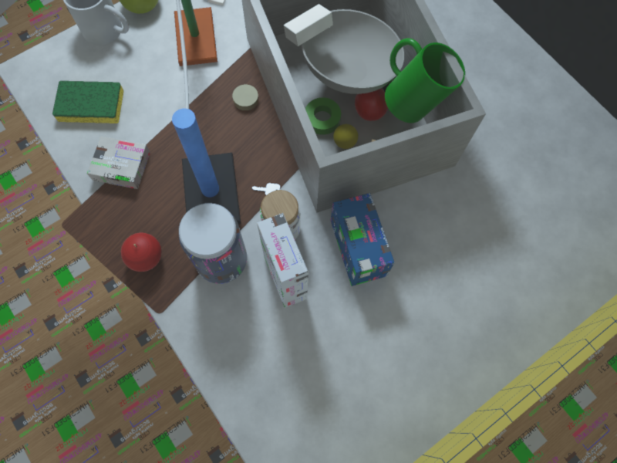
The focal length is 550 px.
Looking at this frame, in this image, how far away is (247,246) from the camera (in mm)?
905

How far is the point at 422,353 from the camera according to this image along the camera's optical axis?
0.850 meters

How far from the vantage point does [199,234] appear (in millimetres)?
757

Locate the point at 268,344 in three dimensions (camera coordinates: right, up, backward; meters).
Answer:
(-0.062, -0.176, -0.851)

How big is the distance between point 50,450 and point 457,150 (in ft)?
4.887

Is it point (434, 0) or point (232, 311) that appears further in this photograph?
point (434, 0)

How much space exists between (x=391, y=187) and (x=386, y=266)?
0.176m

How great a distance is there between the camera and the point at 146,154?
942 millimetres

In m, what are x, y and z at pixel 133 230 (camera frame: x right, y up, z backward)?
(-0.291, 0.002, -0.910)

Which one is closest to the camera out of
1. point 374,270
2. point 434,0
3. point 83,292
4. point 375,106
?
point 374,270

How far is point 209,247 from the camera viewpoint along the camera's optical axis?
2.464 ft

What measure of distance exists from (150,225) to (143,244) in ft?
0.249

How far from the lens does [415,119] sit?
0.888 metres

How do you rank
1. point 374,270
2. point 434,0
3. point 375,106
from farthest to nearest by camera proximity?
1. point 434,0
2. point 375,106
3. point 374,270

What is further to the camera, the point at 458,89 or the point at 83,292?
the point at 83,292

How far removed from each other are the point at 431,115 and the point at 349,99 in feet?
0.498

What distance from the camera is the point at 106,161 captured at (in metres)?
0.921

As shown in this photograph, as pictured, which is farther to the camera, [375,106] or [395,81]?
[375,106]

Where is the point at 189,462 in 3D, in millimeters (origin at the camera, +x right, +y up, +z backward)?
(-356, -691, -1637)

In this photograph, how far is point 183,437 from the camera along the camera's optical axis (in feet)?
5.448

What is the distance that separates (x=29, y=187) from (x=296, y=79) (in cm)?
133.7

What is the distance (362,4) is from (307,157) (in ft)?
1.322

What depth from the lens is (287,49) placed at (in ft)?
3.398
